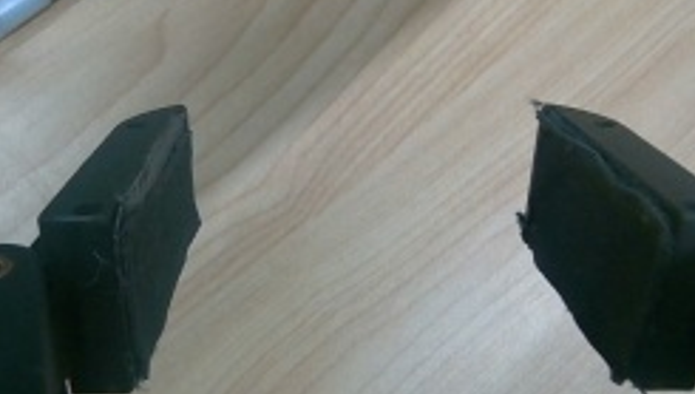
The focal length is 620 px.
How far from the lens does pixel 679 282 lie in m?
0.079

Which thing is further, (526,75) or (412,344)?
(526,75)

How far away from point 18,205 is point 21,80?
4.1 centimetres

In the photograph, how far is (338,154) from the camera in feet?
0.662

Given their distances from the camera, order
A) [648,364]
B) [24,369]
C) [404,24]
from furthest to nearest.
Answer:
[404,24] > [648,364] > [24,369]

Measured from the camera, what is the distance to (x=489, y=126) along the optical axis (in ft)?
0.693

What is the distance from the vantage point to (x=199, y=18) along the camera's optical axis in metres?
0.204

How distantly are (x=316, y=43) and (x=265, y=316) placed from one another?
92mm

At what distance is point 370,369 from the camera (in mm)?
189

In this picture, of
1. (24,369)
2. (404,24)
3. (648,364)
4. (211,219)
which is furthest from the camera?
(404,24)

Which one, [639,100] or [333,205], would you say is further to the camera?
[639,100]

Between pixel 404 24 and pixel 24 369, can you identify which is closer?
pixel 24 369

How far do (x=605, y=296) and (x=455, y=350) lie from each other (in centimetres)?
11.0

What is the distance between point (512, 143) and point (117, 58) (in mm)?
135

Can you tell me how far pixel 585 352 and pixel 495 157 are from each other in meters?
0.069

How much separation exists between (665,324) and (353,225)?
0.123 metres

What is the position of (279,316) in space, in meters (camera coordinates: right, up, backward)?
(-0.021, -0.036, -0.189)

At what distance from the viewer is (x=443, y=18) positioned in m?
0.217

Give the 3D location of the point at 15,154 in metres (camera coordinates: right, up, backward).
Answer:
(-0.103, 0.013, -0.187)

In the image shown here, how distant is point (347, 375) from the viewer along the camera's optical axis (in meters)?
0.188

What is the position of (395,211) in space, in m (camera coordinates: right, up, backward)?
(0.015, -0.004, -0.200)

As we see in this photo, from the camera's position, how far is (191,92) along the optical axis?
0.199 m

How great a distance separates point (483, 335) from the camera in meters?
0.197
